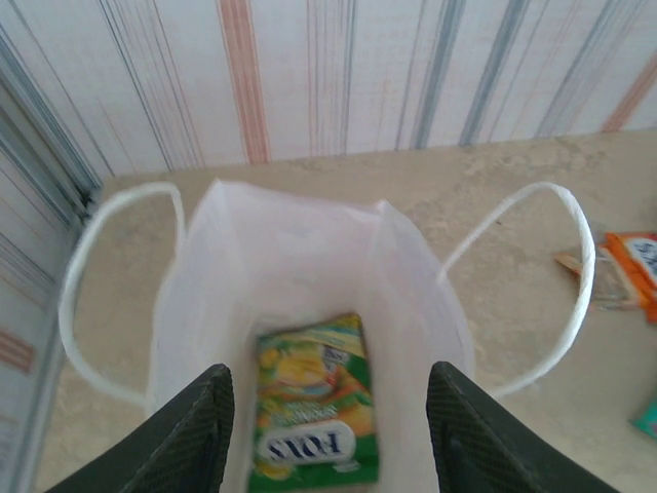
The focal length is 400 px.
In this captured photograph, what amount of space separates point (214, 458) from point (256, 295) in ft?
1.001

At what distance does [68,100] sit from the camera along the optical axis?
1.694 feet

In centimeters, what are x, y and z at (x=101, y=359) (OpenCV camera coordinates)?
(-26.2, 13.6, 46.5)

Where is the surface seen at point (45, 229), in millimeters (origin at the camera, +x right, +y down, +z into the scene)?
(-399, -21, 567)

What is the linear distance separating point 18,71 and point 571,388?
747 mm

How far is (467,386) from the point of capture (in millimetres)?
80

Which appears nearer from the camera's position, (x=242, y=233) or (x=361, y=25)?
(x=242, y=233)

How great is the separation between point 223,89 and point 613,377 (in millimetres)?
601

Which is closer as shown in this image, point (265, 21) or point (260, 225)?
point (260, 225)

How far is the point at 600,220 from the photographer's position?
0.591m

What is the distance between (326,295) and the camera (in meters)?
0.395

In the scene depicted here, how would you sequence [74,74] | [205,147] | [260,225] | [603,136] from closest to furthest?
1. [260,225]
2. [74,74]
3. [205,147]
4. [603,136]

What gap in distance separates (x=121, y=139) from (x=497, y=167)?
1.912ft

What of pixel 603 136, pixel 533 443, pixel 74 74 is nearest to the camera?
pixel 533 443

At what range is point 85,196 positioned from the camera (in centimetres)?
62.4

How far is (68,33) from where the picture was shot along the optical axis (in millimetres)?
452

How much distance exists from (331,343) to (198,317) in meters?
0.173

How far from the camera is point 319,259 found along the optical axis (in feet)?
1.091

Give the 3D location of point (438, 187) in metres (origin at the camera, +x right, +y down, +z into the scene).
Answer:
(0.179, -0.088, 0.626)

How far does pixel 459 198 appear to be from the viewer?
61.2 cm

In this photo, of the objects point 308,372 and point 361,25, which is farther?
point 361,25

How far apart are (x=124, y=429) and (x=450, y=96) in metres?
0.608

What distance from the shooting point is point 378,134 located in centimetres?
63.9
